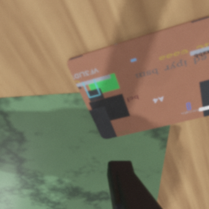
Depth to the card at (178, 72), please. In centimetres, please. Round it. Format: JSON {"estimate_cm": 12}
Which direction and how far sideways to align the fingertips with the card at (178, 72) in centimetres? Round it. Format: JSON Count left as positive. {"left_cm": -7}
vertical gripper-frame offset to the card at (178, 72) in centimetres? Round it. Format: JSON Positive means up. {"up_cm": 5}
